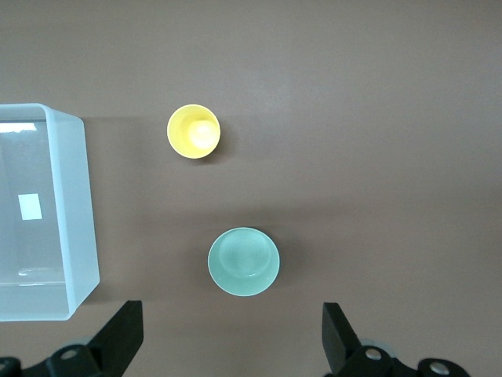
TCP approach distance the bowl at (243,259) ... 37 cm
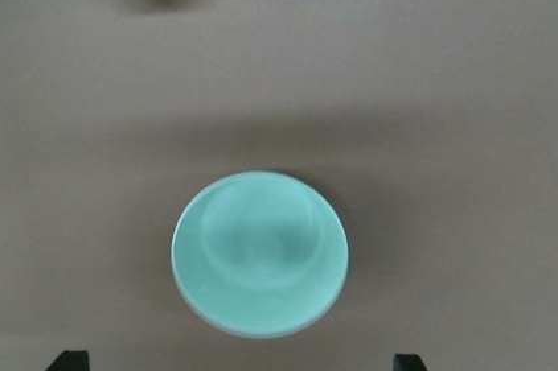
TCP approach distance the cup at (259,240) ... 22 cm
